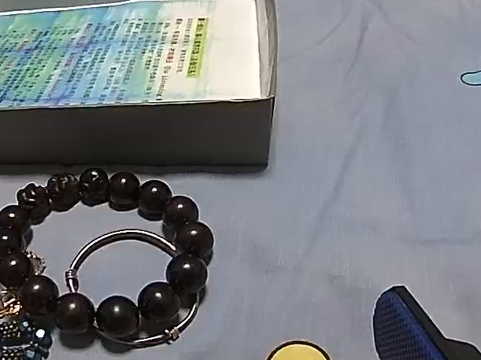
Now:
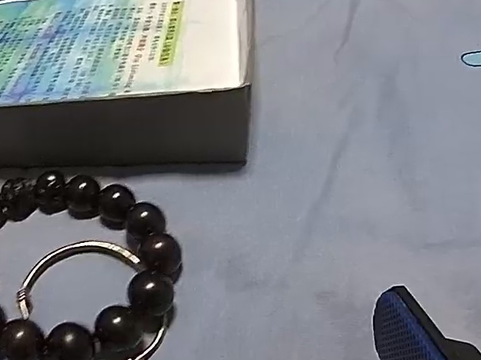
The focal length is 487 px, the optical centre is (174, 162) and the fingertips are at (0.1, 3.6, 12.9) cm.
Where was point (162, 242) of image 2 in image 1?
[197, 230]
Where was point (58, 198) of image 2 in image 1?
[101, 191]
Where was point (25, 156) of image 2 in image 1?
[67, 153]
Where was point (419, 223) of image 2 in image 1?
[416, 224]
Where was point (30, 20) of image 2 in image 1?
[63, 29]
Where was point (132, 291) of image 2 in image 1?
[171, 271]
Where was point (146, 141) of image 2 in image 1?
[178, 143]
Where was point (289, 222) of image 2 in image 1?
[303, 217]
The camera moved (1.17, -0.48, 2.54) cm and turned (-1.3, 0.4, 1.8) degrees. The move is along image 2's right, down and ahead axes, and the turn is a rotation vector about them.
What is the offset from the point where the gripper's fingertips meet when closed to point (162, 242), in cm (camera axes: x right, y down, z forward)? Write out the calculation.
Same point in image 1: (197, 230)
Lens distortion: small
Corrected for the turn = (197, 230) rotated by (1.3, -0.4, -1.8) degrees = (195, 218)
Disparity in x = 195 - 162 = 33 px
Pixels from centre = 195 - 174 = 21 px
Depth = (focal length * move right - pixels from centre * move ahead) / disparity = (487 * 1.17 - 21 * 2.54) / 33 = (569.79 - 53.34) / 33 = 516.45 / 33 = 15.7 cm
Right of the camera = (x - centre x) * depth / focal length = (162 - 174) * 15.7 / 487 = -0.4 cm
Down from the camera = (y - centre y) * depth / focal length = (242 - 162) * 15.7 / 487 = 2.6 cm
Offset = (right, down, depth) - fingertips = (-0.4, 2.6, 15.7) - (0.1, 3.6, 12.9) = (-0.5, -1.0, 2.8) cm
Is that point where the fingertips would close? no
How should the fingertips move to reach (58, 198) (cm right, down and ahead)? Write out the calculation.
Same point in image 1: (101, 191)
Lens distortion: small
Corrected for the turn = (101, 191) rotated by (1.3, -0.4, -1.8) degrees = (98, 182)
Disparity in x = 98 - 58 = 40 px
Pixels from centre = 98 - 174 = -76 px
Depth = (focal length * move right - pixels from centre * move ahead) / disparity = (487 * 1.17 - (-76) * 2.54) / 40 = (569.79 - (-193.04)) / 40 = 762.83 / 40 = 19.1 cm
Right of the camera = (x - centre x) * depth / focal length = (58 - 174) * 19.1 / 487 = -4.5 cm
Down from the camera = (y - centre y) * depth / focal length = (198 - 162) * 19.1 / 487 = 1.4 cm
Offset = (right, down, depth) - fingertips = (-4.5, 1.4, 19.1) - (0.1, 3.6, 12.9) = (-4.6, -2.2, 6.2) cm
Is that point where the fingertips would close? no
